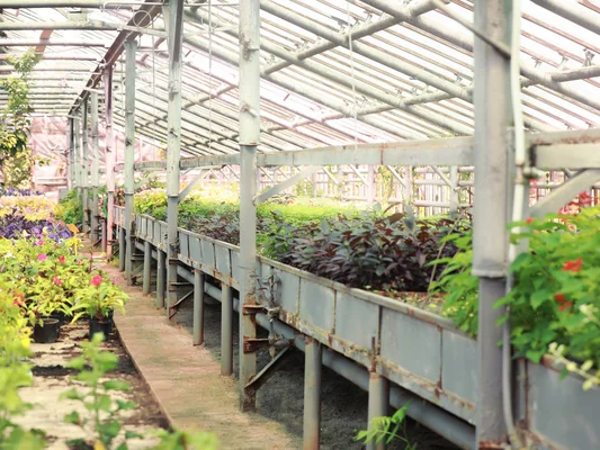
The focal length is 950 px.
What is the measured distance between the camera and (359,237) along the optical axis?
4800 mm

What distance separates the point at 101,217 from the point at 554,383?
16924 millimetres

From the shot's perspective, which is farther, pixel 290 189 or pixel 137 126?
pixel 137 126

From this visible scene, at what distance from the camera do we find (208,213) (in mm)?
10935

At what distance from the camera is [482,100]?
3143 mm

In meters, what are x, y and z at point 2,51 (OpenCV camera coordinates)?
(-6.15, -3.60, 19.50)

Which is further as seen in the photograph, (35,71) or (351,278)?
(35,71)

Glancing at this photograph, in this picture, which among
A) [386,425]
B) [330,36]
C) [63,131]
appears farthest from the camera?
[63,131]

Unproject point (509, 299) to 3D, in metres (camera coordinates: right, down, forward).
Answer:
(0.62, 0.22, 2.80)

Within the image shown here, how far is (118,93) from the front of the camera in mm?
22036

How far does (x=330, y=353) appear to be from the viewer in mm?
5119

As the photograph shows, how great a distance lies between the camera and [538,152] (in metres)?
3.01

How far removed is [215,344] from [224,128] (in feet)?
39.6

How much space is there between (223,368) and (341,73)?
5415 millimetres

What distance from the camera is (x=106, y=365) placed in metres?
2.71

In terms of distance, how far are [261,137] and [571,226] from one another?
49.1 feet

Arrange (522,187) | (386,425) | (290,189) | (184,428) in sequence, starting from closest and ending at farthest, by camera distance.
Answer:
(522,187) < (386,425) < (184,428) < (290,189)

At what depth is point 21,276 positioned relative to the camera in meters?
8.30

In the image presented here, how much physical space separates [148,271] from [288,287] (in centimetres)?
662

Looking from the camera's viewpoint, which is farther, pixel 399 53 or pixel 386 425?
pixel 399 53

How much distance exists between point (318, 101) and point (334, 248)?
26.9 feet

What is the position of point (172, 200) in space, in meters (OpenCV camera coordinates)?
(-1.30, -0.25, 9.65)

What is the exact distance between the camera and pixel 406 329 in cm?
375
